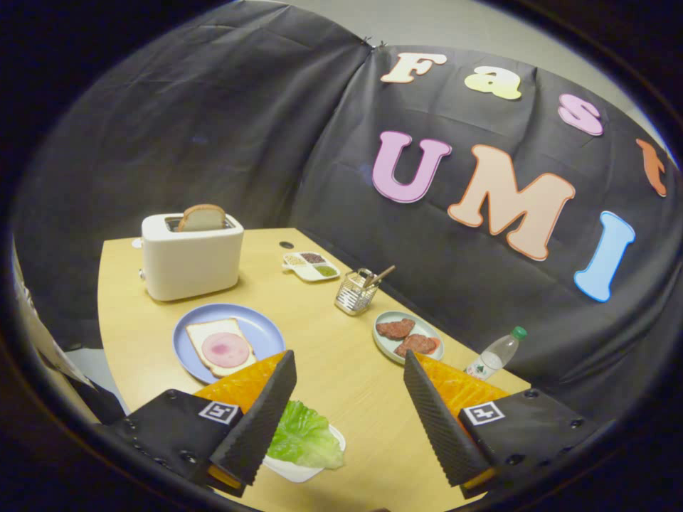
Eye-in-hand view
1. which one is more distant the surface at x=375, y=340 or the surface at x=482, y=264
The surface at x=482, y=264
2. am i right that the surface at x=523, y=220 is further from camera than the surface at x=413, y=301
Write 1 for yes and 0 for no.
0
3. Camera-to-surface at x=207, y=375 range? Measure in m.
About 0.287 m
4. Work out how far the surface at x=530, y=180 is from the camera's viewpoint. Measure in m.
About 0.473 m
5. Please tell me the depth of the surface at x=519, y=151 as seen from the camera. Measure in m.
About 0.478 m
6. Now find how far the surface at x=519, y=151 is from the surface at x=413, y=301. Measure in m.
About 0.691 m
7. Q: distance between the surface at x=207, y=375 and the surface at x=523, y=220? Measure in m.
About 0.838 m
